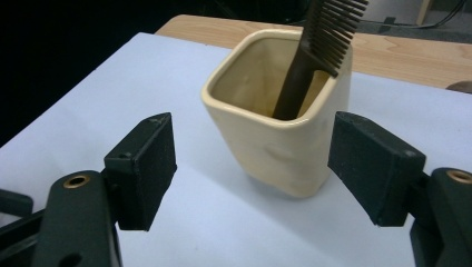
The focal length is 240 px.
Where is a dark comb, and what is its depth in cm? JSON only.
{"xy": [317, 50], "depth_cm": 14.6}
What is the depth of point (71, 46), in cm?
92.4
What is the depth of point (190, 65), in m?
0.386
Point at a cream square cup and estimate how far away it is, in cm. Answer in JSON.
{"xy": [278, 150], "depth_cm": 15.1}
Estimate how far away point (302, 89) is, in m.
0.164
